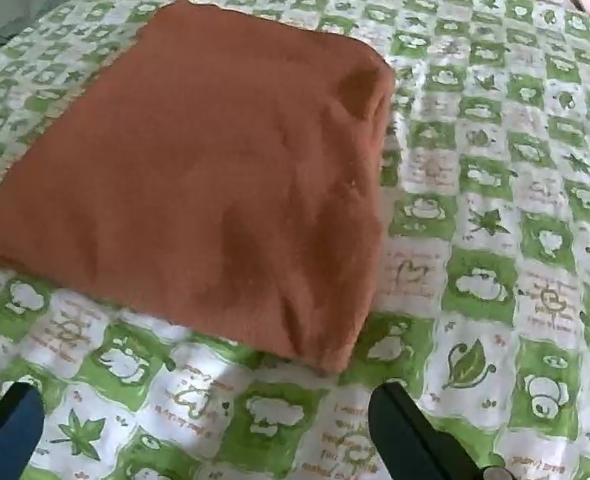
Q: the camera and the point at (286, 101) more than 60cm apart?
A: No
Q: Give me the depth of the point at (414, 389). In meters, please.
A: 0.168m
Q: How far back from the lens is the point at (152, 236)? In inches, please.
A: 7.7in
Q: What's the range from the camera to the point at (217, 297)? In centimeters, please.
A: 18.1cm
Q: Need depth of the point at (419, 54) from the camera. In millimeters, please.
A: 377mm
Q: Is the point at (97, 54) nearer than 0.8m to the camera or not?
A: Yes
